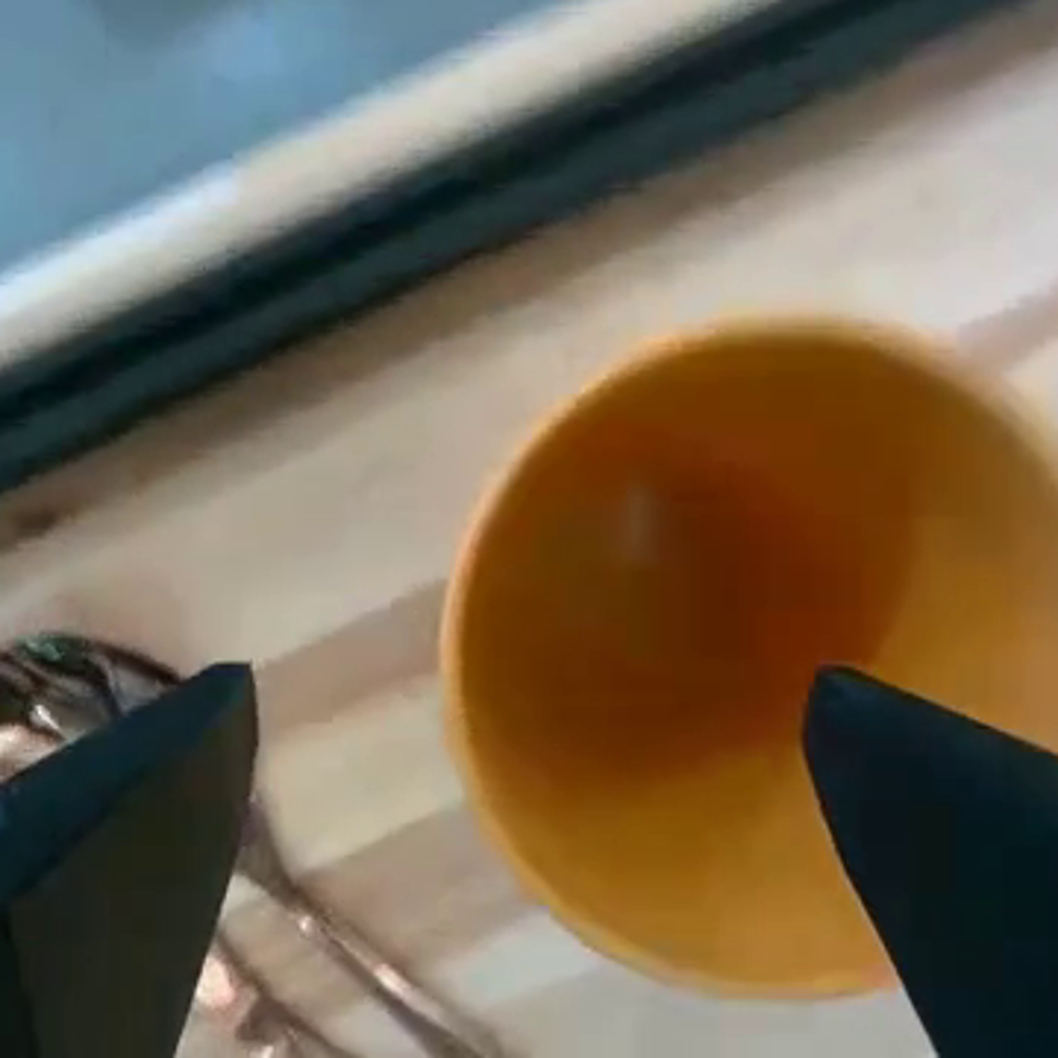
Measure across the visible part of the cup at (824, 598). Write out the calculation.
Real size ≈ 7.6 cm
Edges: (535, 892), (1011, 409)
Apparent size = √((1011 - 535)² + (892 - 409)²) = 678 px
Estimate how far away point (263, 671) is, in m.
0.21
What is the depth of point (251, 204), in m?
0.20
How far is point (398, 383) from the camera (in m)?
0.21
